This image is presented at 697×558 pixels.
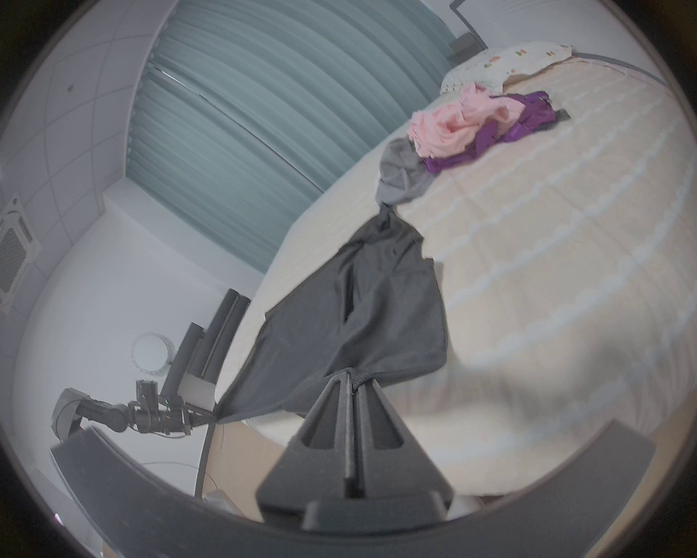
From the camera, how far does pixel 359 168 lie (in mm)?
1001

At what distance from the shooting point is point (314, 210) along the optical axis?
48.07 inches

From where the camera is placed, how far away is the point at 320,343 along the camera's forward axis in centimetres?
32.3

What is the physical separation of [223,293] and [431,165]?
284.0 centimetres

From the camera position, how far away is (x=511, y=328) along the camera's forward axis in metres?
0.14

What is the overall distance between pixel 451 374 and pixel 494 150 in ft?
1.31

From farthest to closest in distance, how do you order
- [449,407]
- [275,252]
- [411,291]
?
1. [275,252]
2. [411,291]
3. [449,407]

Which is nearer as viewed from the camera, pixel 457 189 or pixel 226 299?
pixel 457 189

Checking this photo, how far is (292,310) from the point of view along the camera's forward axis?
50.2cm

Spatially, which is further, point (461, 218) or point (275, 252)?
point (275, 252)

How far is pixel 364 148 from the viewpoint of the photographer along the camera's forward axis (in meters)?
1.35

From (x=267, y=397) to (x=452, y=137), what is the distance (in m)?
0.61

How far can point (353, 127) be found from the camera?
4.013 feet

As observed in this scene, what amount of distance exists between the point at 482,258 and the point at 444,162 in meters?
0.27

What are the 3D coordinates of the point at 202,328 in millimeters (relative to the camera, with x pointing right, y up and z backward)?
(-1738, -589, -1866)

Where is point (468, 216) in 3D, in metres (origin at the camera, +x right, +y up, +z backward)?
(0.179, 0.093, -0.242)

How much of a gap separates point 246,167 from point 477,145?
192.6 cm

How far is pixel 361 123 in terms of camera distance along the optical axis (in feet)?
3.92

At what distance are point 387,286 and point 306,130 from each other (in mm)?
1620

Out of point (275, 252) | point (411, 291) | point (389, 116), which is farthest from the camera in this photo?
point (275, 252)

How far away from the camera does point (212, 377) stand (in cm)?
174.2

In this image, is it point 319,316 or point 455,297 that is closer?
point 455,297

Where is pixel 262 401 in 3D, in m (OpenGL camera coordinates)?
(-0.183, -0.260, -0.340)
